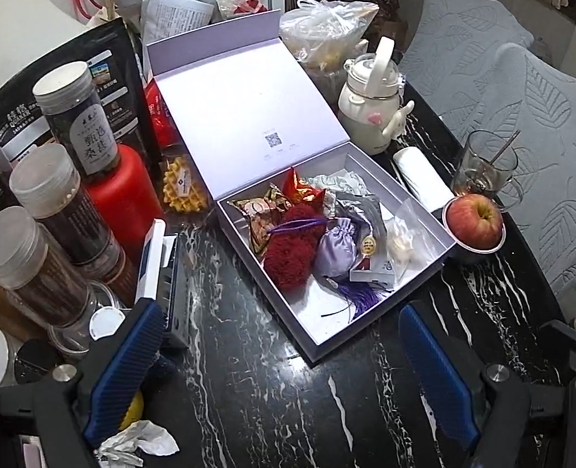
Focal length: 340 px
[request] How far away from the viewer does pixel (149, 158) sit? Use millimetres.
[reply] 467
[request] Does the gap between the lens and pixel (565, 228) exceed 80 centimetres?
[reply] nope
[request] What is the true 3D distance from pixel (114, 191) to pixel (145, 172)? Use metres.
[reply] 0.053
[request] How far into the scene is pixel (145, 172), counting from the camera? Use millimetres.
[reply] 363
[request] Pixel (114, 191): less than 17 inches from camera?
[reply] yep
